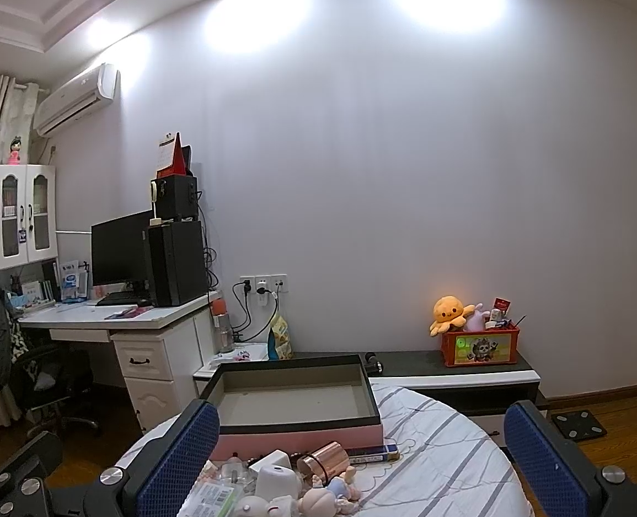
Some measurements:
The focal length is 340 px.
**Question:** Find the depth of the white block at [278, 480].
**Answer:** 31.3 centimeters from the camera.

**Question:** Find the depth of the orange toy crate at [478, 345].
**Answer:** 128.1 centimeters from the camera.

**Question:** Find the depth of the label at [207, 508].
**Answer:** 27.8 centimeters from the camera.

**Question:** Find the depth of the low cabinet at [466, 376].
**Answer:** 120.8 centimeters from the camera.

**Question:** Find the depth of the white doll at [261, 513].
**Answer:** 26.4 centimeters from the camera.

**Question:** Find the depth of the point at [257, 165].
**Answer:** 163.4 centimeters from the camera.

